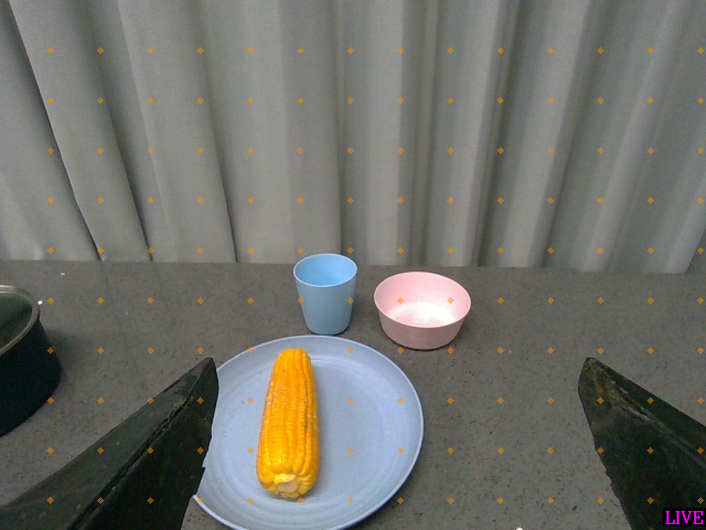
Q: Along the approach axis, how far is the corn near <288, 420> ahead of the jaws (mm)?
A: 186
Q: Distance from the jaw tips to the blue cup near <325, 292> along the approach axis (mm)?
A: 350
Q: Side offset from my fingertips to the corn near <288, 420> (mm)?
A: 64 left
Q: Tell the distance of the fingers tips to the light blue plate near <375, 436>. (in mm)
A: 342
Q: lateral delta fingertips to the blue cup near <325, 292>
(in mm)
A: 41 left
